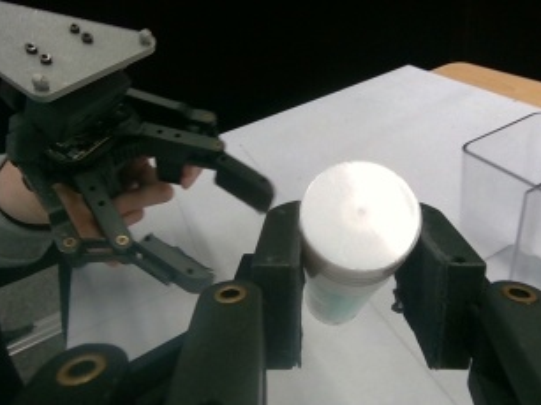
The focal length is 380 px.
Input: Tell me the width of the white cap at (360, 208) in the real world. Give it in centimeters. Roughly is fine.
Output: 3 cm.
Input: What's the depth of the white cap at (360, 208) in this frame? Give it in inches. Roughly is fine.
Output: 3 in.
